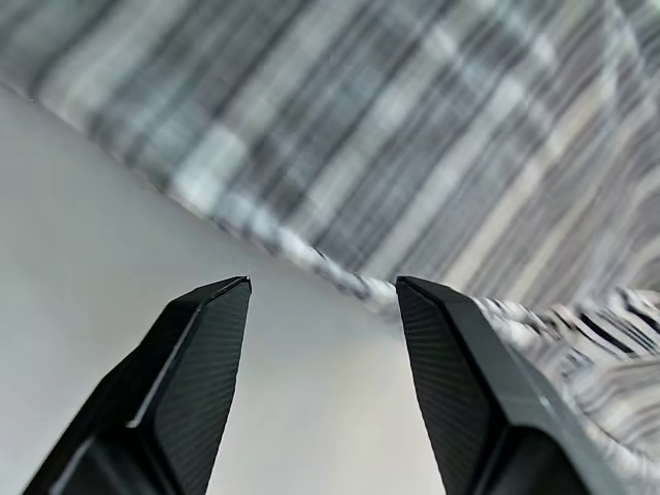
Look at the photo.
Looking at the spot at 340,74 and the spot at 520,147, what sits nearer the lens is the spot at 340,74.
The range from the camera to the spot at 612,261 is 6.6 inches.
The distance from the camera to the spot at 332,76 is 4.1 inches.
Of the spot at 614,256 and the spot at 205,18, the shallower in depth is the spot at 205,18.
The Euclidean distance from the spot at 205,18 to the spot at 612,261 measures 8.5 inches.
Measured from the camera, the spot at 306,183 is 4.2 inches away.
